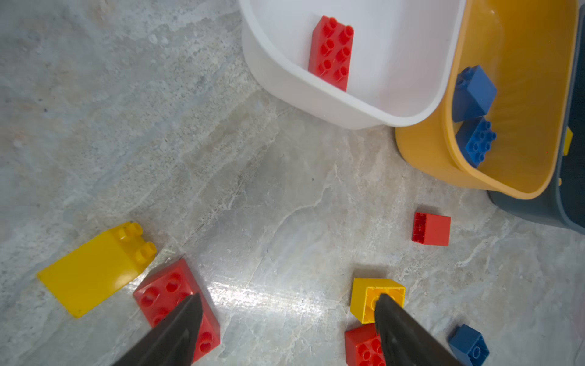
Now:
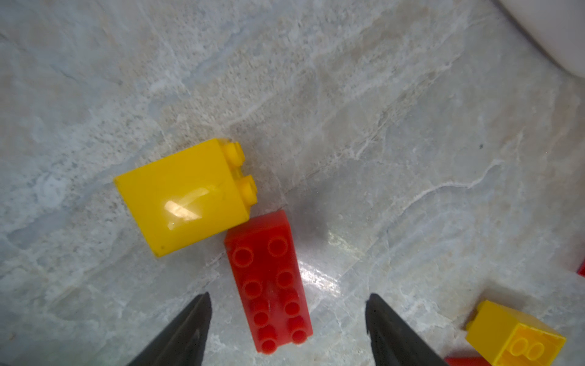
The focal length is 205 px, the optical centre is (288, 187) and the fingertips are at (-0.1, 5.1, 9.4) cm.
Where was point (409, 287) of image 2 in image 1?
[297, 286]
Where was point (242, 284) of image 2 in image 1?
[151, 321]
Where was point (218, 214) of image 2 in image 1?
[118, 277]
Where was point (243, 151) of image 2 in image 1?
[141, 227]
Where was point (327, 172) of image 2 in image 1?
[210, 223]
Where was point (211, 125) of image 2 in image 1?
[114, 215]
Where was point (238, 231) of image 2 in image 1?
[144, 284]
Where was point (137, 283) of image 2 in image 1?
[70, 352]
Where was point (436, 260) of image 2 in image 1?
[310, 260]
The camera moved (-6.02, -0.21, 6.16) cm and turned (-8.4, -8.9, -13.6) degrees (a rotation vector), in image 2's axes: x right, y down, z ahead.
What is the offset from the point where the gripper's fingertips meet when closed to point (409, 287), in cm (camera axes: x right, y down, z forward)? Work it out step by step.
Match in image 1: (297, 286)
Lens distortion: small
Corrected for the turn = (297, 286) rotated by (8.4, 8.9, 13.6) degrees = (308, 255)
Disparity in x = 308 - 409 = -101 px
Pixels from centre = 308 - 288 = 20 px
Depth = (focal length × move right - pixels from centre × move ahead) / disparity = (205 × (-6.02) - 20 × 6.16) / (-101) = (-1234.1 - 123.2) / (-101) = -1357.3 / (-101) = 13.4 cm
Right of the camera ≈ 8.0 cm
Down from the camera ≈ 6.1 cm
From the fingertips = (right, down, depth) - fingertips = (8.0, 6.1, 13.4) - (-0.1, 5.1, 9.4) = (8.1, 1.0, 4.0) cm
Between the fingers? no
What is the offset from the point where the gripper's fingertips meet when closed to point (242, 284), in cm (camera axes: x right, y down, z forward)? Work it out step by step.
Match in image 1: (151, 321)
Lens distortion: small
Corrected for the turn = (151, 321) rotated by (8.4, 8.9, 13.6) degrees = (180, 246)
Disparity in x = 180 - 242 = -62 px
Pixels from centre = 180 - 288 = -108 px
Depth = (focal length × move right - pixels from centre × move ahead) / disparity = (205 × (-6.02) - (-108) × 6.16) / (-62) = (-1234.1 - (-665.28)) / (-62) = -568.82 / (-62) = 9.2 cm
Right of the camera ≈ -2.0 cm
Down from the camera ≈ 4.0 cm
From the fingertips = (right, down, depth) - fingertips = (-2.0, 4.0, 9.2) - (-0.1, 5.1, 9.4) = (-1.9, -1.1, -0.2) cm
Between the fingers? maybe
